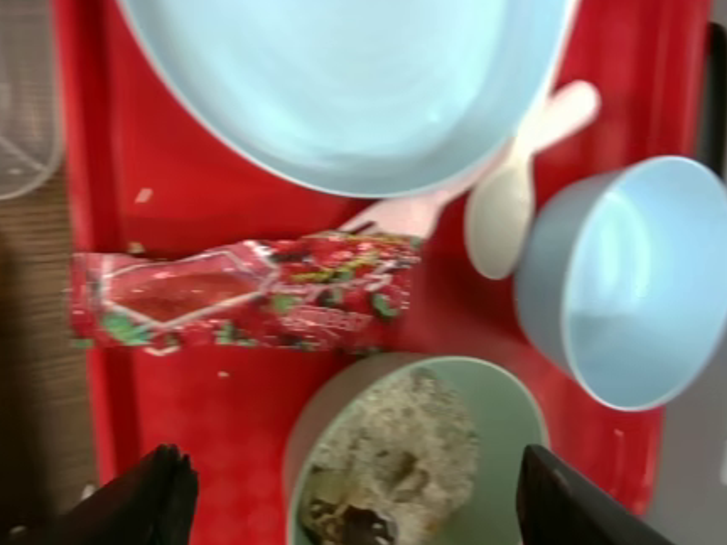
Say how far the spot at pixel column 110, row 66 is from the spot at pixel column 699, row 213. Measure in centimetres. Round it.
28
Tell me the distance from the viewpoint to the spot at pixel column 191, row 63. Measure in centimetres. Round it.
19
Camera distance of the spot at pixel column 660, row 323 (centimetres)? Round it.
30
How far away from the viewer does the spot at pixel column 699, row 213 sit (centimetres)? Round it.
28
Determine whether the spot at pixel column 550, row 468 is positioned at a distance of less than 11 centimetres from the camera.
yep
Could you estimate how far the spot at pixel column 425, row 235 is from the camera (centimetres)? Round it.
24
